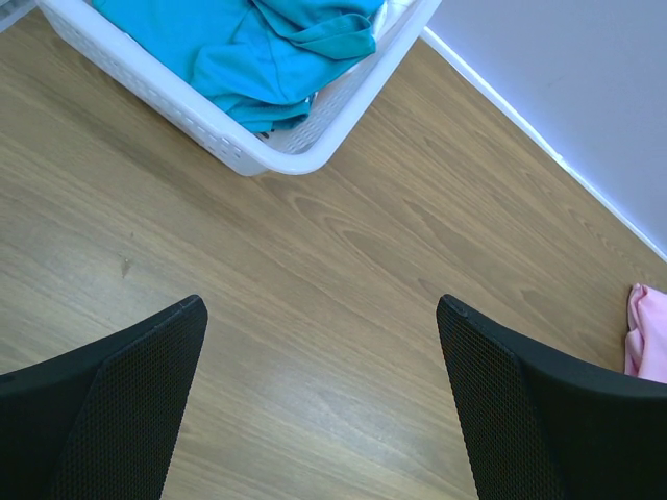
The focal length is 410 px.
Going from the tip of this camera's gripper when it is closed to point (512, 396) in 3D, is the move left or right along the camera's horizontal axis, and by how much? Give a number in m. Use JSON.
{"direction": "right", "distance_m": 0.044}

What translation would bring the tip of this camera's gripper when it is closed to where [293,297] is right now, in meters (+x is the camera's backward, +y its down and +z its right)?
(-0.207, 0.018, -0.031)

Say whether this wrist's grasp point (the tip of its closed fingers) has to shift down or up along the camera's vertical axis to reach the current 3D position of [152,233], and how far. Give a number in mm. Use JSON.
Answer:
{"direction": "up", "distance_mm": 35}

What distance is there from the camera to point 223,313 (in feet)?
1.071

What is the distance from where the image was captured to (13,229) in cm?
27.7

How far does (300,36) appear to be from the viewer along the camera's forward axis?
1.174 ft

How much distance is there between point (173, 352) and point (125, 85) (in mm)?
289

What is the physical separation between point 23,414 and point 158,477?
2.36 inches

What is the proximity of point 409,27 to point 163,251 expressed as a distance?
0.284 metres

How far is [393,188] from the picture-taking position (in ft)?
1.453

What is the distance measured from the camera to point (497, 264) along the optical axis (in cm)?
48.6

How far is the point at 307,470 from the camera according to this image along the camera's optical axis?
324 millimetres

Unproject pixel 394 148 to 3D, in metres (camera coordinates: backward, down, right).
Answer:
(-0.459, -0.120, 0.065)

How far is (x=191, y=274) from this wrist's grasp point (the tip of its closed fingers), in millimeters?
205

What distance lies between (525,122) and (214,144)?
48.3 cm

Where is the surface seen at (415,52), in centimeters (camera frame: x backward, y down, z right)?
(-52.0, -26.0, 10.1)

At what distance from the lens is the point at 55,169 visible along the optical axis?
298 mm

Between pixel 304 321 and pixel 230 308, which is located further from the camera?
pixel 304 321

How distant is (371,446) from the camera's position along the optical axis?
354 millimetres

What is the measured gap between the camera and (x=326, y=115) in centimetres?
32.6

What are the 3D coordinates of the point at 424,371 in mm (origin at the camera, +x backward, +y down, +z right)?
(-399, 114, 87)

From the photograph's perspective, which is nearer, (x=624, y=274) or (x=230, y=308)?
(x=230, y=308)

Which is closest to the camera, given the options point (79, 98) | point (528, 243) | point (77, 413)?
point (77, 413)

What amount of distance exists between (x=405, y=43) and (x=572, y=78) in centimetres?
31.4

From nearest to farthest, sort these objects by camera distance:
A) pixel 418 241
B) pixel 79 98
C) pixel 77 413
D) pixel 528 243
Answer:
1. pixel 77 413
2. pixel 79 98
3. pixel 418 241
4. pixel 528 243

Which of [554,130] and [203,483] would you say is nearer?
[203,483]

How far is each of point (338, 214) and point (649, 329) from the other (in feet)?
1.603
